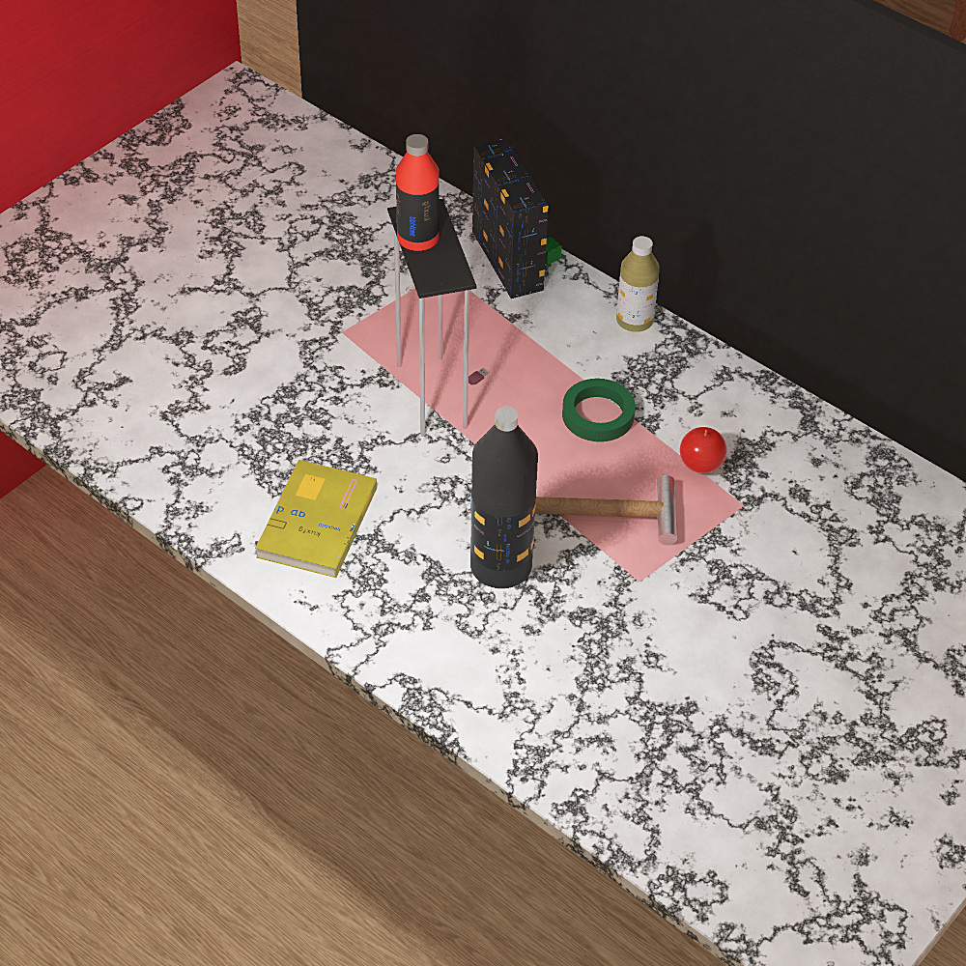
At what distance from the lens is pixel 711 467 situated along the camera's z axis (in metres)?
2.974

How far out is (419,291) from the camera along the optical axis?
2.810m

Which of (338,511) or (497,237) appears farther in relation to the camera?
(497,237)

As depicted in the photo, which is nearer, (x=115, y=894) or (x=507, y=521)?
(x=507, y=521)

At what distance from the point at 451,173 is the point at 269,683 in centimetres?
98.2

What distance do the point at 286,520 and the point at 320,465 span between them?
114 mm

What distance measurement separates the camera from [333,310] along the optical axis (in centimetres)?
322.3

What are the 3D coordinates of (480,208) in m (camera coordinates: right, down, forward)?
(-0.004, -0.441, 3.269)

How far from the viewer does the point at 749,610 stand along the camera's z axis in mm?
2843

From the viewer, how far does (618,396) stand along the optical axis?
121.38 inches

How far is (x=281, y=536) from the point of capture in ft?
9.476

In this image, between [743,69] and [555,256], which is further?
[555,256]

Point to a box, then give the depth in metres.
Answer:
[509, 217], 3.138 metres

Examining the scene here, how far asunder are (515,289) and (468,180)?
51.8 centimetres

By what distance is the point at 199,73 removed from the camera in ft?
11.734

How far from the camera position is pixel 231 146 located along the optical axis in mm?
3483

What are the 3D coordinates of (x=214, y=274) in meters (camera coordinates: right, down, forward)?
(-0.431, -0.334, 3.272)

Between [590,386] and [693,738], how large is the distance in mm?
631
